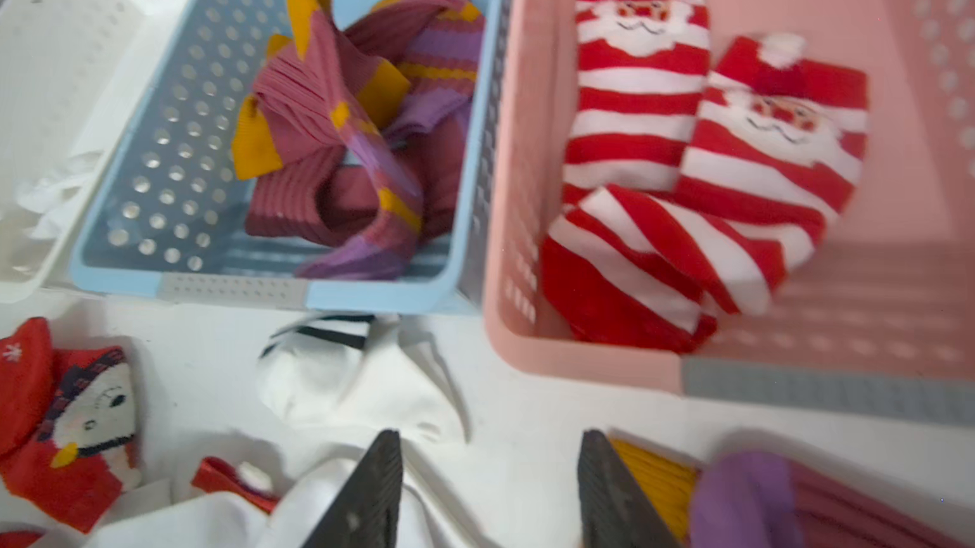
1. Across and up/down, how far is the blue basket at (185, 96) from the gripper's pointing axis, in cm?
Move the gripper 19.1 cm left and 2.8 cm up.
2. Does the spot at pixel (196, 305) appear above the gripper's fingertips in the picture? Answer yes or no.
Yes.
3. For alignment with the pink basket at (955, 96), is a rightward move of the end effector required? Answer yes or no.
Yes.
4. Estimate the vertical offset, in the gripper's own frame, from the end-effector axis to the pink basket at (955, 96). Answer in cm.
You'd move 4.3 cm up.
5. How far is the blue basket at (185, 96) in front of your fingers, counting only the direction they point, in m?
About 0.208 m along the axis.
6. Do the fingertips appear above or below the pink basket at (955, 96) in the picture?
The fingertips appear below the pink basket at (955, 96) in the picture.
